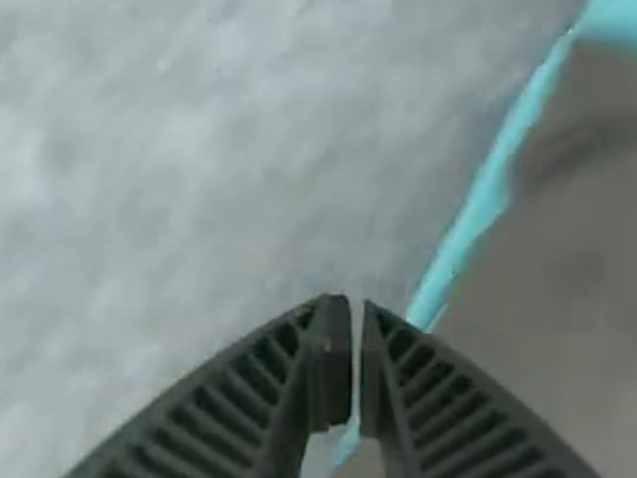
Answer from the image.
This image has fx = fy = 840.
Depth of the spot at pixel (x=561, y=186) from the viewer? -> The distance between the lens and the spot at pixel (x=561, y=186) is 21.4 cm.
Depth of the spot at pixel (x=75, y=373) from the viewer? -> The distance between the lens and the spot at pixel (x=75, y=373) is 25.8 cm.
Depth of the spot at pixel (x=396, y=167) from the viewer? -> The distance between the lens and the spot at pixel (x=396, y=167) is 24.6 cm.
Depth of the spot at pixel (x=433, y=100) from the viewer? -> The distance between the lens and the spot at pixel (x=433, y=100) is 24.2 cm.
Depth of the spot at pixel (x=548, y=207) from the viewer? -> The distance between the lens and the spot at pixel (x=548, y=207) is 21.6 cm.
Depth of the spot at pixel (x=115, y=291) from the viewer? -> The distance between the lens and the spot at pixel (x=115, y=291) is 25.2 cm.
